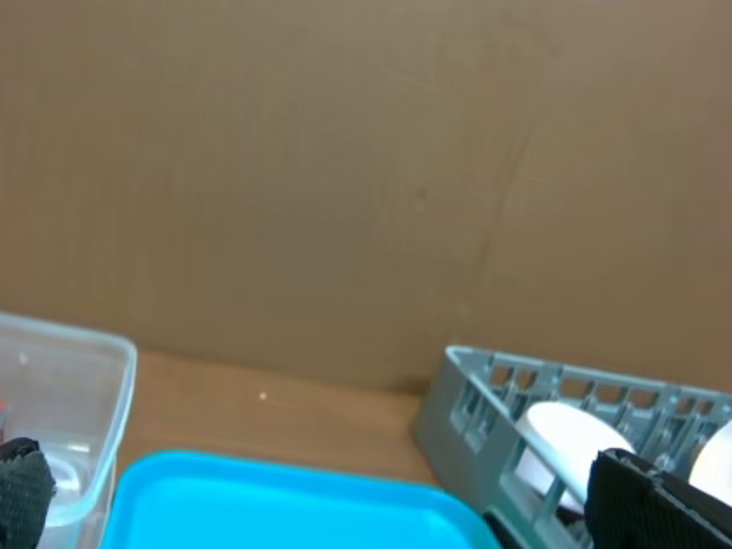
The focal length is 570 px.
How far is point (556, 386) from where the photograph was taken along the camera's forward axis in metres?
0.690

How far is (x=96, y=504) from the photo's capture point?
260mm

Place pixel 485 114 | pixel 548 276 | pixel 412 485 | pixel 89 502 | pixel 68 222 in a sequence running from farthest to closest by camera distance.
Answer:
pixel 548 276
pixel 485 114
pixel 68 222
pixel 412 485
pixel 89 502

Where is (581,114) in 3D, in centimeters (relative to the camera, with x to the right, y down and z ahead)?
(24.5, -18.4, 66.5)

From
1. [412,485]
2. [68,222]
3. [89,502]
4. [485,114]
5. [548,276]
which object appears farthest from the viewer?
[548,276]

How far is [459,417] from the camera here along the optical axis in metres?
0.569

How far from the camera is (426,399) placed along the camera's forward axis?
62.2cm

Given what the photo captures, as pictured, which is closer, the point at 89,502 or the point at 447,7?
the point at 89,502

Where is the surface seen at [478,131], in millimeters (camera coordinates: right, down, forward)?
(124, -159, 641)

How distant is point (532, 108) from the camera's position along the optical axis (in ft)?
2.127

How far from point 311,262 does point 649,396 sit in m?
0.469

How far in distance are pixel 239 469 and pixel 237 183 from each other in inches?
11.52

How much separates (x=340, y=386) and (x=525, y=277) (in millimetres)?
263

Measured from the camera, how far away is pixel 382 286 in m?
0.671

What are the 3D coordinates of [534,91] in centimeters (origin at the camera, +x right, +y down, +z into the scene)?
(18.6, -20.4, 64.3)

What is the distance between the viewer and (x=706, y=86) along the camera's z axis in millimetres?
694

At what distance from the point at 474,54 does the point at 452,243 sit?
208 millimetres

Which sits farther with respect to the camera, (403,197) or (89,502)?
(403,197)

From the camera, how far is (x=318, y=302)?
65.7cm

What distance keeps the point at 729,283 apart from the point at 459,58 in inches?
19.39

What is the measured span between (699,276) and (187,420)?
0.673 m

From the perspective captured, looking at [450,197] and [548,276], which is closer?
[450,197]

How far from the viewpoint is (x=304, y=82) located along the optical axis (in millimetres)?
578
